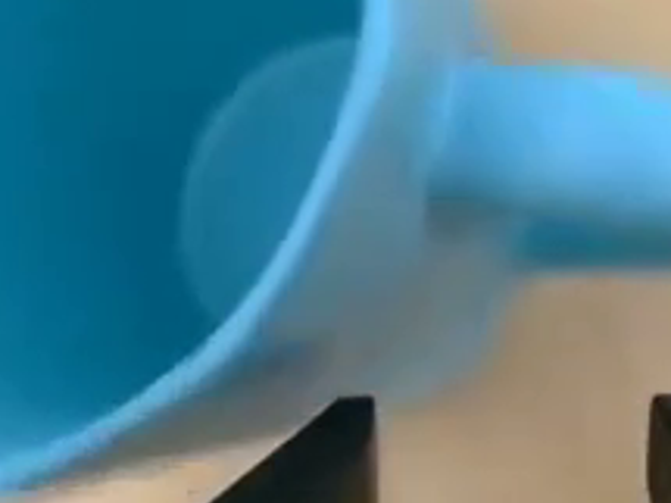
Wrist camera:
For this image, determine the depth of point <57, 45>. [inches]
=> 6.3 inches
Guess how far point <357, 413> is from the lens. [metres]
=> 0.100 metres
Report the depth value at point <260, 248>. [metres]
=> 0.183 metres
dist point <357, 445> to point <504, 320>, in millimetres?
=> 87 millimetres
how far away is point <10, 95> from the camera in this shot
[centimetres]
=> 15.5 centimetres
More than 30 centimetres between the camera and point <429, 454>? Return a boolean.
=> False
